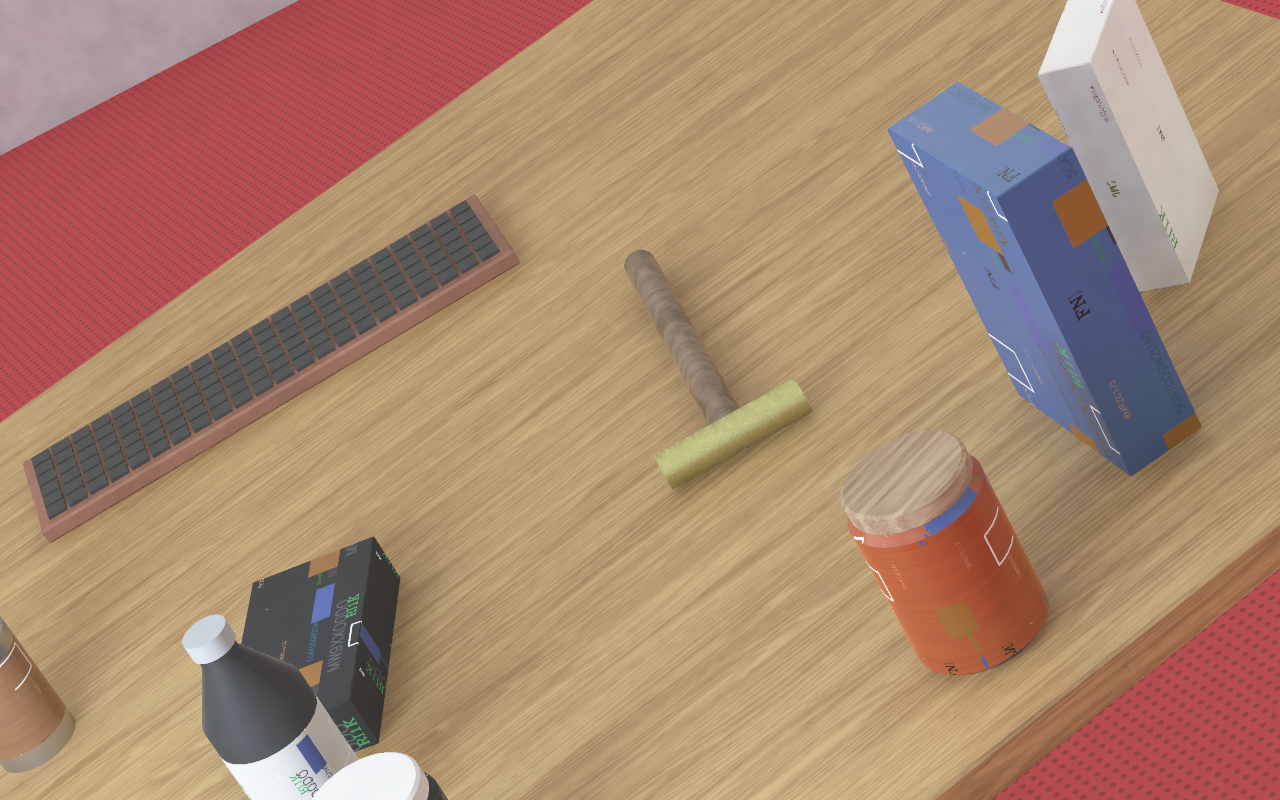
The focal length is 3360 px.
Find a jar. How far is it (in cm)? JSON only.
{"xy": [944, 553], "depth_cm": 194.3}
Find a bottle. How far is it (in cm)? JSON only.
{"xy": [263, 717], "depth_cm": 203.9}
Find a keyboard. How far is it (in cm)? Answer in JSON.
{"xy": [266, 366], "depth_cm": 270.2}
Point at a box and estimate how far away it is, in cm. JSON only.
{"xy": [1130, 138], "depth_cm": 217.3}
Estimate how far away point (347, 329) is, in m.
2.682
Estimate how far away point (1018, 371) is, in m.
2.174
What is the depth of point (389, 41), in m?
5.499
